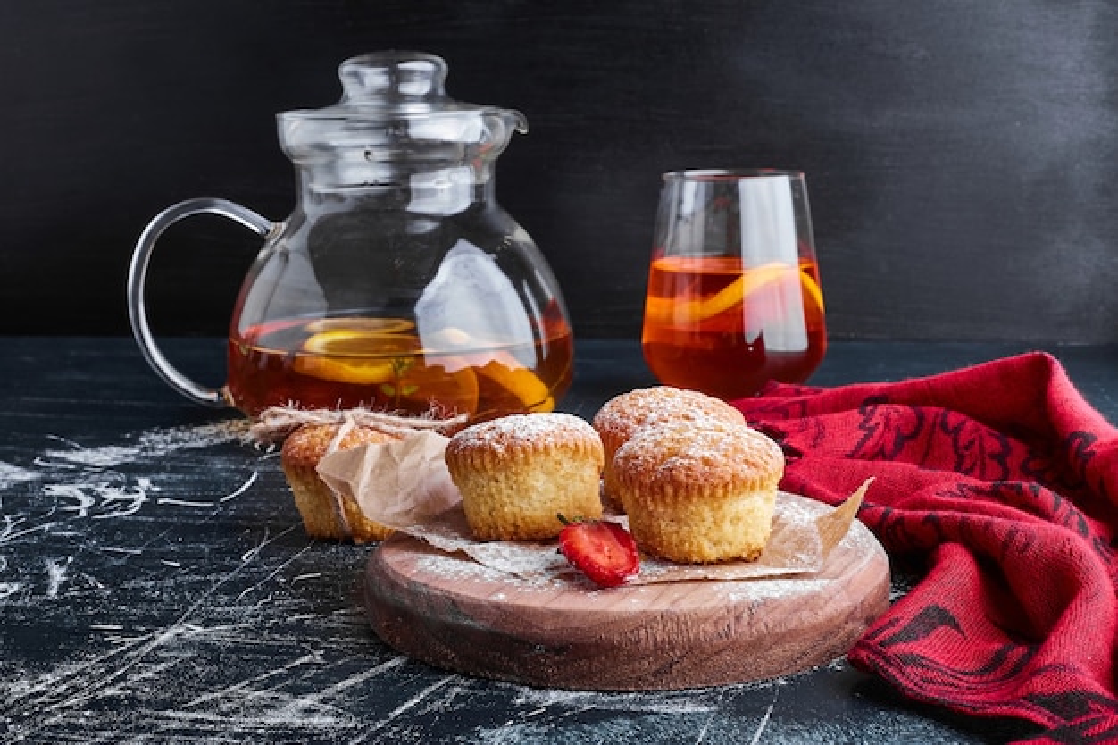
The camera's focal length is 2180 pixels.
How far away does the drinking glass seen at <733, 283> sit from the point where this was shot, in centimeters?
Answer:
110.6
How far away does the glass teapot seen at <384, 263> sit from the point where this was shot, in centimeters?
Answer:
105.4
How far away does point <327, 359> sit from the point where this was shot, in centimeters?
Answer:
104.4
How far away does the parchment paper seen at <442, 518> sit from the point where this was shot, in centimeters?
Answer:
90.0
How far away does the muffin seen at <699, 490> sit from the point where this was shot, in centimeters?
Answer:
82.9
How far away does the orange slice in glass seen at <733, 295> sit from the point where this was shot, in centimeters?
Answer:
110.6
